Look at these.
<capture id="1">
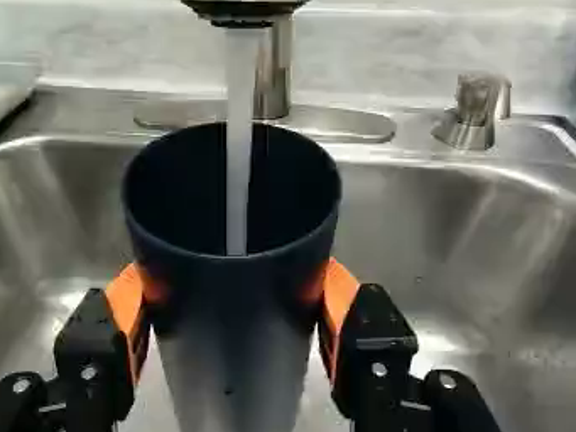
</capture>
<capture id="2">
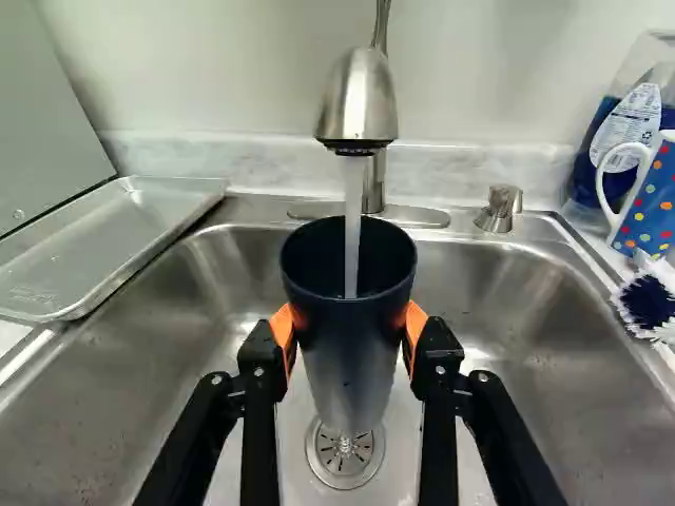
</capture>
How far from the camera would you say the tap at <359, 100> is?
0.135 metres
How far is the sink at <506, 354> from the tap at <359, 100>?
0.429 metres
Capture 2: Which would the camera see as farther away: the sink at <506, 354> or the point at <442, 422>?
the sink at <506, 354>
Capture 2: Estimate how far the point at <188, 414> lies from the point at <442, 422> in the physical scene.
0.104 metres
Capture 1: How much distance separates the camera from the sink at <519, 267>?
0.386 metres
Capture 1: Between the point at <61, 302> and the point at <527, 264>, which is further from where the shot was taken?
the point at <61, 302>
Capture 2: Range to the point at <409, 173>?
0.434 metres
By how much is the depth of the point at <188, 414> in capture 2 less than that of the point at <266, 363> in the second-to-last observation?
0.032 metres
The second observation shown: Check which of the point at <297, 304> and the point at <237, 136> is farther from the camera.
the point at <237, 136>
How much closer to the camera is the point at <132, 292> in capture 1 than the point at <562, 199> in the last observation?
0.263 metres
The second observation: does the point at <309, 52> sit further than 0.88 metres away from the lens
nope
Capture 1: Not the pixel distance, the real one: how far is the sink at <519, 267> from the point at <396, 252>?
0.103 metres
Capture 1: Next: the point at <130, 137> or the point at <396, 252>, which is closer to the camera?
the point at <130, 137>
